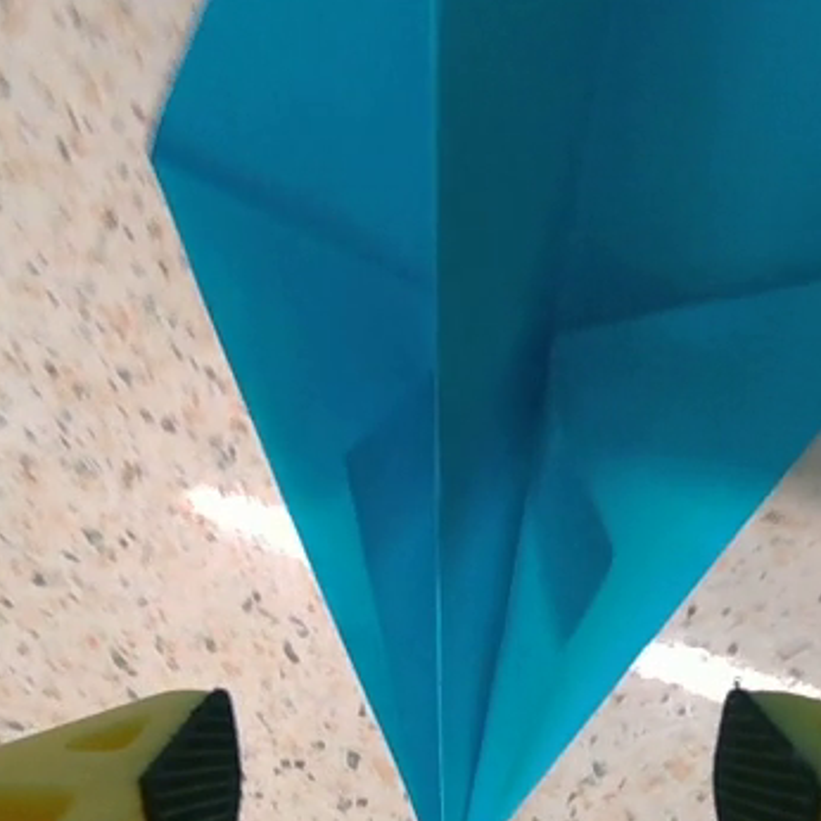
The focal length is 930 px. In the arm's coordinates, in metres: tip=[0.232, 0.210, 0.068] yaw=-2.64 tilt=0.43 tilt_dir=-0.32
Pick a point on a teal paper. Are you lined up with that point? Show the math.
Teal paper: at (551, 157)
Going straight down, the gripper lands at: (579, 565)
Error right in the image ≈ -0.003 m
Error up in the image ≈ 0.061 m
Image right, in the arm's axes = (cos(yaw), sin(yaw)) = (cos(-2.64), sin(-2.64)) = (-0.877, -0.481)
Image up, in the arm's axes = (-sin(yaw), cos(yaw)) = (0.481, -0.877)
Move = error right × image right + error up × image up = -0.003 × (-0.877, -0.481) + 0.061 × (0.481, -0.877) = (0.032, -0.052) m
New position = tip + move = (0.232, 0.210) + (0.032, -0.052) = (0.264, 0.158) m
Distance to move = √(0.032² + (-0.052)²) = 0.061 m
Lined up (within 0.02 m)? 0.061 ≥ 0.02, so no
